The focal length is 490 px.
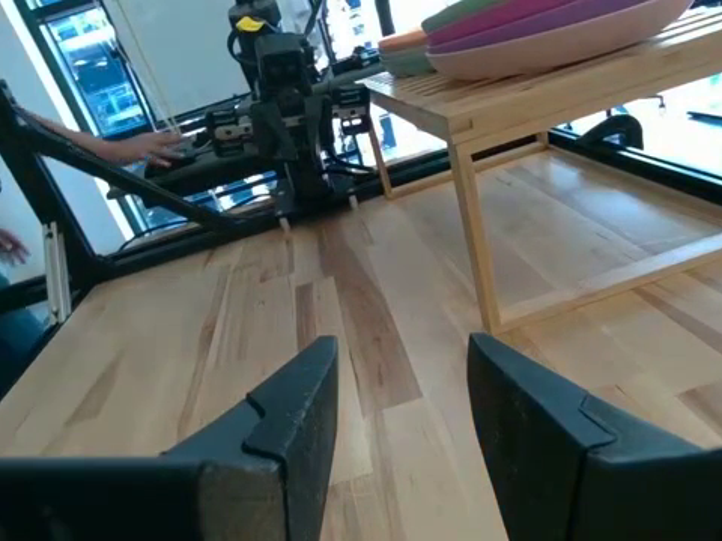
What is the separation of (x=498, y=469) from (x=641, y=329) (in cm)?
29.9

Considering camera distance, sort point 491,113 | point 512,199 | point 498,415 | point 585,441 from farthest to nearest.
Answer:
point 512,199
point 491,113
point 498,415
point 585,441

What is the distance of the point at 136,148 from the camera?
0.722m

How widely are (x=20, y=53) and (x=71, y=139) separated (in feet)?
10.550

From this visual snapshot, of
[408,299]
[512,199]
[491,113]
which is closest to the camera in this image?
[491,113]

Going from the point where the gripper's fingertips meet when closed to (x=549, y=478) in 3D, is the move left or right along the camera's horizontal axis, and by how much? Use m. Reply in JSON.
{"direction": "right", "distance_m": 0.017}

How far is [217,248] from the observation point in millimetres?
726

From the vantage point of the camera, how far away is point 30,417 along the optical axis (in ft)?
1.462

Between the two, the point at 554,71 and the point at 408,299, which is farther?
the point at 408,299

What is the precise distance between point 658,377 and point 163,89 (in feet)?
11.533

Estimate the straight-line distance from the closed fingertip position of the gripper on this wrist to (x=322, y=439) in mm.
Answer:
34

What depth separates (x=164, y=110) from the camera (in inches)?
128.89

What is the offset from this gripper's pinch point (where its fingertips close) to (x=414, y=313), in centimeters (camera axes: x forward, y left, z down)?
(32.0, -3.7, 1.9)

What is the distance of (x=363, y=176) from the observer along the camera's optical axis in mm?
760

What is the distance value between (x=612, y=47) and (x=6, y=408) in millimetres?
604

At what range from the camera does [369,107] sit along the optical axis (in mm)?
571

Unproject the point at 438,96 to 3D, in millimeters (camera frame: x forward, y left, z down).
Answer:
(370, -59, -131)

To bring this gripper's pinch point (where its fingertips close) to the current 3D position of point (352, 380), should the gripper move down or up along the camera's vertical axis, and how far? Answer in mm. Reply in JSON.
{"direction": "down", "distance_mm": 65}

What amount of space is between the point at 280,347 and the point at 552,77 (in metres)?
0.302

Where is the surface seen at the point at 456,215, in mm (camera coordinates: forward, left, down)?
(595, -116, -67)

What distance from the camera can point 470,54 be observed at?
334 mm

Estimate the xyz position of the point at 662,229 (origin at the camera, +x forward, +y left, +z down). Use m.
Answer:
(0.441, -0.273, -0.037)

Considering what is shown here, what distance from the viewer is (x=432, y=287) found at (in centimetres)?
46.1

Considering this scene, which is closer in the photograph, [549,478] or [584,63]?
[549,478]

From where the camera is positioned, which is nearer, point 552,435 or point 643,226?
point 552,435

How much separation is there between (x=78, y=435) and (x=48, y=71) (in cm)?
369.4

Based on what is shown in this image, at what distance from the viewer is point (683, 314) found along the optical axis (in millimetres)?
335
